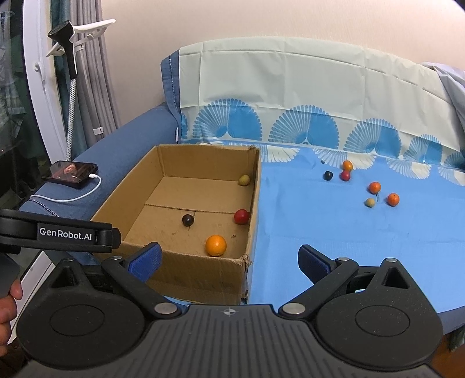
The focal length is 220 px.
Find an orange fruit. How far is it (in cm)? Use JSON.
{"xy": [215, 244], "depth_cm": 37.4}
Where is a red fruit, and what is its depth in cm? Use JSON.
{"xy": [241, 215], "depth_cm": 45.0}
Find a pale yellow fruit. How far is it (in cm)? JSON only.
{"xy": [244, 180], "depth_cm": 56.0}
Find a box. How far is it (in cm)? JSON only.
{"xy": [176, 180], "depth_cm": 59.6}
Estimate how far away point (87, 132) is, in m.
0.820
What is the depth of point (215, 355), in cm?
4.0
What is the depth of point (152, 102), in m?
1.002
